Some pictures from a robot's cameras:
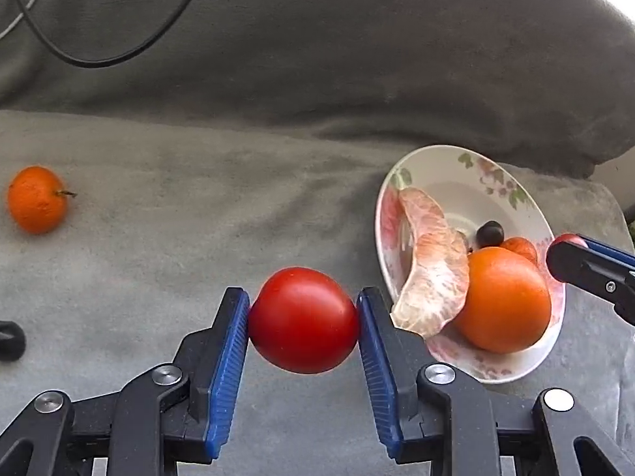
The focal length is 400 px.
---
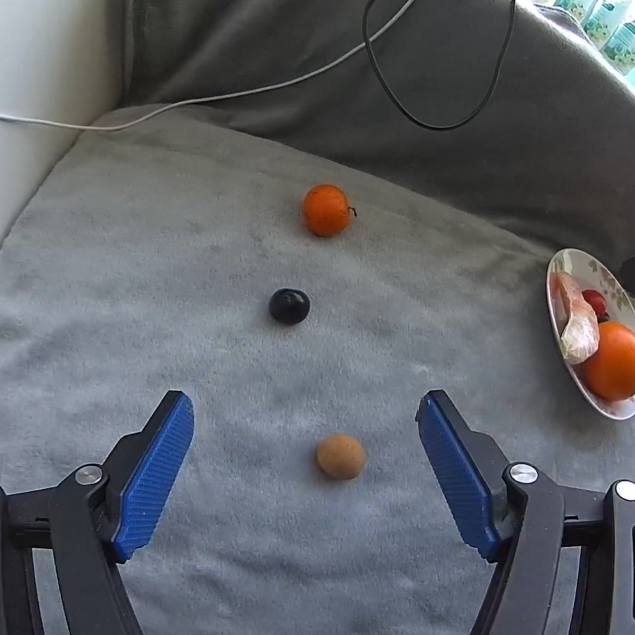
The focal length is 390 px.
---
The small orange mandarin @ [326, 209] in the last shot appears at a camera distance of 10.3 inches.
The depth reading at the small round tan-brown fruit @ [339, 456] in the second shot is 7.6 inches.
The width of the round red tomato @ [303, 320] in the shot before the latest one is 1.2 inches.
